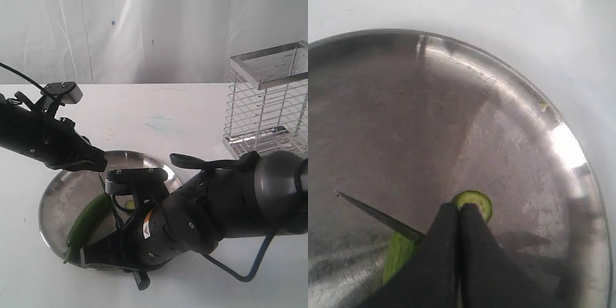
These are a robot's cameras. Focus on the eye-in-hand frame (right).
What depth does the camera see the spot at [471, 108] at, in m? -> around 0.224 metres
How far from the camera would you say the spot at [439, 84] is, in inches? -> around 8.7 inches
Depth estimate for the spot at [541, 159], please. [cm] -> around 23.0 centimetres
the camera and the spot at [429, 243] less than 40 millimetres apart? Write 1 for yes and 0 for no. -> 0
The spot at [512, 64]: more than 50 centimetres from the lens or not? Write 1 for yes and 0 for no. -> 0
